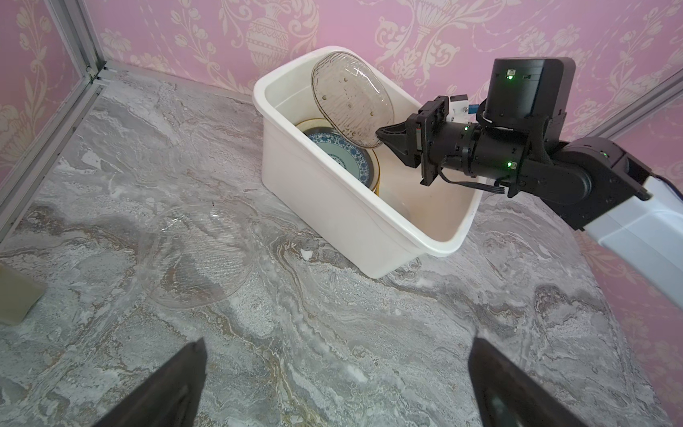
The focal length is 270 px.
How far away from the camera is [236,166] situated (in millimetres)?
489

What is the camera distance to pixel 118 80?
1.597 ft

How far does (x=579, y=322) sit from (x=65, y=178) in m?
0.968

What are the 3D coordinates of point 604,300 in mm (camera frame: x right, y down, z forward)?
(616, 189, 657)

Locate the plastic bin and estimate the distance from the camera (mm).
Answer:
(331, 213), 406 mm

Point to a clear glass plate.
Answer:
[197,255]

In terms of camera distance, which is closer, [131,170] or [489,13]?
[131,170]

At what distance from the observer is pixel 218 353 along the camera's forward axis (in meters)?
0.353

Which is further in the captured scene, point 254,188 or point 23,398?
point 254,188

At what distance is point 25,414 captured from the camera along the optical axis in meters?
0.276

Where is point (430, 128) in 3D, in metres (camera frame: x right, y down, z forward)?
(0.114, -0.103, 0.344)

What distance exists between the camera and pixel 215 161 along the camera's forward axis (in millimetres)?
479

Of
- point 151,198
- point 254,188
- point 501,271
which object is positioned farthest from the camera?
point 501,271

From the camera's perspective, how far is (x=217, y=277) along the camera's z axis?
392 mm

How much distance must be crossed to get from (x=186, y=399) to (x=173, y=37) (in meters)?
0.617

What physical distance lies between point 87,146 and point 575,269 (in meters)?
1.029

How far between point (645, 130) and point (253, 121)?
0.932 metres

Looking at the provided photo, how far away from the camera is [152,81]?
51.3 centimetres

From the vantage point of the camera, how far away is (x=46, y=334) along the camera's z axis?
306mm

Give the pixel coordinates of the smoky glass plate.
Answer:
(351, 96)
